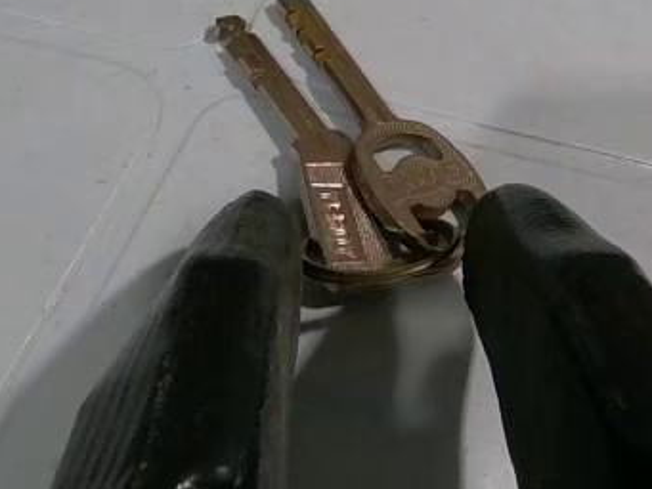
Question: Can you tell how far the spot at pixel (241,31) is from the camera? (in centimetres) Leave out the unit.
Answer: 12.8

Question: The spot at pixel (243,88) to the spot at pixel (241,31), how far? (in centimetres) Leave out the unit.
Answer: 1.0

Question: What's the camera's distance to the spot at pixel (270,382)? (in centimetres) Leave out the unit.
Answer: 7.0

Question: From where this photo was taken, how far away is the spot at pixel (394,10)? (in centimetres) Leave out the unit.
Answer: 13.5

